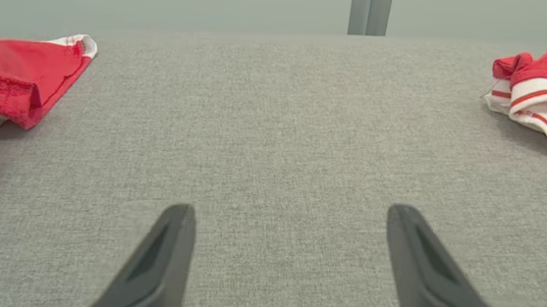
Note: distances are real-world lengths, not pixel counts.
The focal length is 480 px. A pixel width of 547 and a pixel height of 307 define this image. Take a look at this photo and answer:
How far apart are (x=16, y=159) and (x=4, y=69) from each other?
0.079 metres

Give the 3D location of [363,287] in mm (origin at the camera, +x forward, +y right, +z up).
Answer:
(217, 42, -62)

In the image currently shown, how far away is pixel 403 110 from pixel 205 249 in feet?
0.610

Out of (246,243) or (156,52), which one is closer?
(246,243)

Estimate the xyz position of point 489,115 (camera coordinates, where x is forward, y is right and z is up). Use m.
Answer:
(0.344, 0.154, 0.027)

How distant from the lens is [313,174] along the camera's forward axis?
0.279 m

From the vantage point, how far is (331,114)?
1.107 feet

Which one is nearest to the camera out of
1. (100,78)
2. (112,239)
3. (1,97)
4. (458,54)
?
(112,239)

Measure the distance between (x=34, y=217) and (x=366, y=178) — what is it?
0.181 meters

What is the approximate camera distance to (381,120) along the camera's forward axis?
13.11 inches

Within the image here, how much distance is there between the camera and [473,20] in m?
0.846

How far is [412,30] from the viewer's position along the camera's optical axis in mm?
851

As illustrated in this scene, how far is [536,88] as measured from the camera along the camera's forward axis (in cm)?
30.2

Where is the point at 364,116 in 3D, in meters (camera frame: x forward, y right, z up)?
(0.337, 0.064, 0.026)

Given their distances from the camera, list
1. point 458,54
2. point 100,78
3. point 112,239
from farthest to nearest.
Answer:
point 458,54
point 100,78
point 112,239

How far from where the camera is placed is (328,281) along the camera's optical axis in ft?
0.720

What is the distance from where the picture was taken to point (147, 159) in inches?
11.20

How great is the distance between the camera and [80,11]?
30.31 inches

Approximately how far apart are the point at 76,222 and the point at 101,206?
16 mm

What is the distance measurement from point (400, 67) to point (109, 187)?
26.8 centimetres

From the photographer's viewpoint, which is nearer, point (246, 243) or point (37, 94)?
point (246, 243)

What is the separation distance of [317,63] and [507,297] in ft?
0.843
